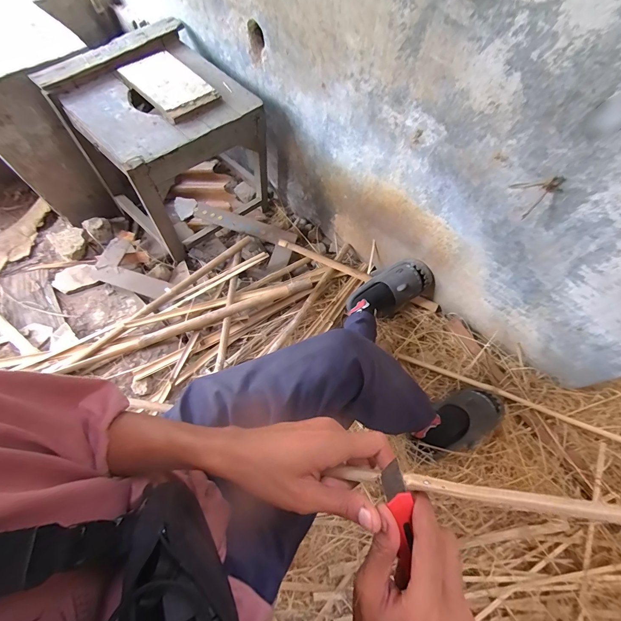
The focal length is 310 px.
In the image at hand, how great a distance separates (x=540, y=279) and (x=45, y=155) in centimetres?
142.8

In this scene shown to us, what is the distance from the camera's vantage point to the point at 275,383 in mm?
518

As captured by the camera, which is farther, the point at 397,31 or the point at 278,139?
the point at 278,139

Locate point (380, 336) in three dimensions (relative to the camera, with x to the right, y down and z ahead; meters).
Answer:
(0.229, 0.085, 1.003)

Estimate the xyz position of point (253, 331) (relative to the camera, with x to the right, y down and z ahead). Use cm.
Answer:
(-18.6, 7.0, 102.0)

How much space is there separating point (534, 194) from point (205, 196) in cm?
112.1

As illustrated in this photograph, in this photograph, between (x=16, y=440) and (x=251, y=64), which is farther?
(x=251, y=64)

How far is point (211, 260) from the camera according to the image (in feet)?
3.456

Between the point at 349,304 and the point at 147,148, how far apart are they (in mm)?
723

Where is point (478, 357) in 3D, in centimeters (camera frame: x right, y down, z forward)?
(50.2, 14.2, 92.2)

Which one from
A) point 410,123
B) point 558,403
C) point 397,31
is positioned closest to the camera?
point 397,31

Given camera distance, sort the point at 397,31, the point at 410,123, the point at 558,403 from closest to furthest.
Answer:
the point at 397,31 < the point at 410,123 < the point at 558,403

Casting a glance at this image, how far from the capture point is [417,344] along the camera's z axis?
97.3 cm

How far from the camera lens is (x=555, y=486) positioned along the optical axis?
786 mm

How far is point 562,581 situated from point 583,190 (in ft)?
2.796

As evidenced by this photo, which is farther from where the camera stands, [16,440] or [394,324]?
[394,324]

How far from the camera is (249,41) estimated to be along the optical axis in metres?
0.823

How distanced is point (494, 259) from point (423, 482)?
27.49 inches

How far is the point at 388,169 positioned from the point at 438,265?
1.025ft

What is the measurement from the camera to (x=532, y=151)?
22.19 inches

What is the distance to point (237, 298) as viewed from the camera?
3.327ft

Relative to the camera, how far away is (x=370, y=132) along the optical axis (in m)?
0.770

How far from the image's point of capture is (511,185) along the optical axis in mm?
628
